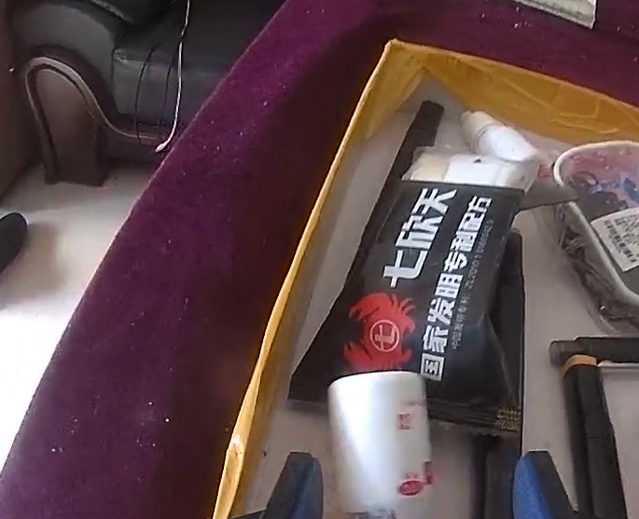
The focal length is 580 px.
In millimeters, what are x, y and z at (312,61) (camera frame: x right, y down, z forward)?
(-7, -115, 318)

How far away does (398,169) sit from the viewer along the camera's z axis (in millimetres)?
254

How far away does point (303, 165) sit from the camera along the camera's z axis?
0.260 m

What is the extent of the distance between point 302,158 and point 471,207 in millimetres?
99

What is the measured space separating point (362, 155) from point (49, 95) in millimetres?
1155

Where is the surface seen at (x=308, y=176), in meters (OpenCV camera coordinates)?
(-0.005, -0.037, 0.256)

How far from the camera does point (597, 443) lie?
0.168m

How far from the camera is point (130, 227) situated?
23.1 cm

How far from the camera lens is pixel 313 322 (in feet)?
0.655

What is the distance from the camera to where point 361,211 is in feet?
0.795

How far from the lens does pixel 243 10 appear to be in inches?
45.52

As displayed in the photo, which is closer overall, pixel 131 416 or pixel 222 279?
pixel 131 416

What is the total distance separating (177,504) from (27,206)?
1311 millimetres

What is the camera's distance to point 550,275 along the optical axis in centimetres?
22.9

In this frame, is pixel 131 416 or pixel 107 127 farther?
pixel 107 127

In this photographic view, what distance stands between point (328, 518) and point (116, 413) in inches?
2.99

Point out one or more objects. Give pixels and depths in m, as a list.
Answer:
- black printed pouch (423, 300): 0.173 m
- yellow-rimmed tray (287, 291): 0.165 m
- maroon-covered desk (147, 291): 0.206 m
